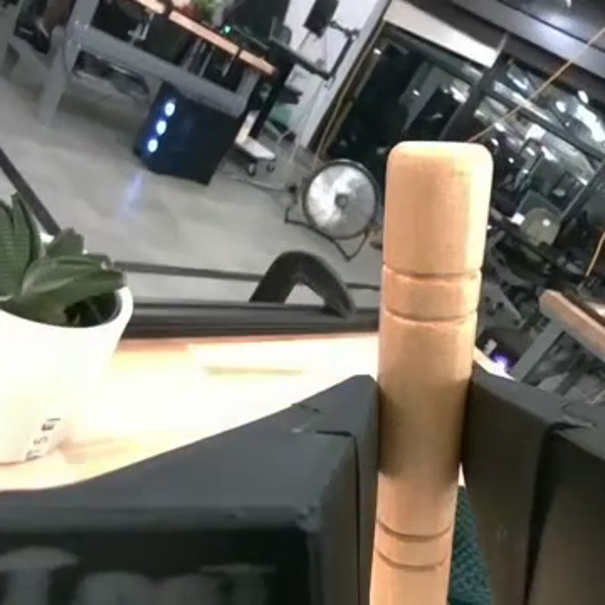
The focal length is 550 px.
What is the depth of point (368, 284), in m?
3.626
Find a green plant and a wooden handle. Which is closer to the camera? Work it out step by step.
Green plant: pixel (41, 279), depth: about 21.4 cm
Wooden handle: pixel (436, 170), depth: about 8.6 cm
Depths: 8.6 < 21.4
Closer to the camera: wooden handle
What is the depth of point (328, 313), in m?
0.532
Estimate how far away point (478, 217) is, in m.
0.091
